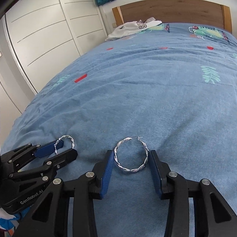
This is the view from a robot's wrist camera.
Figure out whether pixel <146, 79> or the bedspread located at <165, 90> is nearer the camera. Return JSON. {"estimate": "bedspread located at <165, 90>"}
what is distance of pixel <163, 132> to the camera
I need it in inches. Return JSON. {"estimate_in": 4.7}
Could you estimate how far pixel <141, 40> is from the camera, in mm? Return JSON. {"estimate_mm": 574}
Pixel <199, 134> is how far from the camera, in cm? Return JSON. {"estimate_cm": 10.2}
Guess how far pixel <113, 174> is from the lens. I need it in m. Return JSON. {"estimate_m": 0.108}
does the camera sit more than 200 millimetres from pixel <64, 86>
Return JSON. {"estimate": true}
